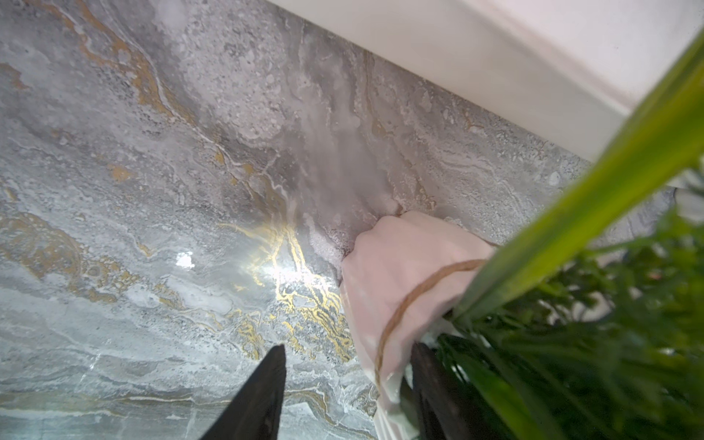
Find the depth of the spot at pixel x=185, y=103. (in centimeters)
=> 12.1 cm
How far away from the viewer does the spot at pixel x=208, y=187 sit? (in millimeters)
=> 134 mm
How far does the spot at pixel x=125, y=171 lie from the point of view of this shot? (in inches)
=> 4.8 in
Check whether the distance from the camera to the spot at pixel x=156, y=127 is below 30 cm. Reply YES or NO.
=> YES
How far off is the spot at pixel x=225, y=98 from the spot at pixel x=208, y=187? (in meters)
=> 0.044 m
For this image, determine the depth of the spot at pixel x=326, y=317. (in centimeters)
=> 17.5 cm
